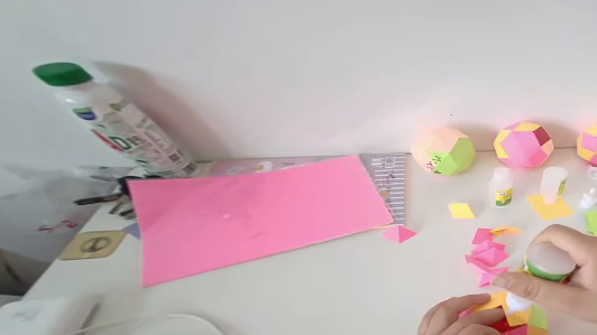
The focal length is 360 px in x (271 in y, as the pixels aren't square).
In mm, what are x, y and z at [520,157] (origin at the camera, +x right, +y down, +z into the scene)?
(300, -43, 505)

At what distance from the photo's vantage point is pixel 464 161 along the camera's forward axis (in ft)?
1.743

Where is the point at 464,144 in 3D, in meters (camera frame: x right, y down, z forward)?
(0.214, -0.061, 0.524)

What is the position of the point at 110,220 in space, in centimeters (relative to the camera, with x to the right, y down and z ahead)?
(-22.7, 10.5, 68.4)

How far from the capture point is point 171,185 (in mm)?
690

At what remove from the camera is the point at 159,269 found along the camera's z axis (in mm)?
574

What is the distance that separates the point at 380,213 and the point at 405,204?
42 mm

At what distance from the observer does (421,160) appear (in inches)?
22.18

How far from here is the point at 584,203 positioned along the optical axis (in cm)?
41.9

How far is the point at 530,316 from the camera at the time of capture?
0.247m

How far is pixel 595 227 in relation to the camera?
0.379m

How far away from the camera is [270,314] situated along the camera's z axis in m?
0.457

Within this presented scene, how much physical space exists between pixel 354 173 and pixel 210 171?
232 millimetres

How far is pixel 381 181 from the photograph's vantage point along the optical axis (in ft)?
1.967
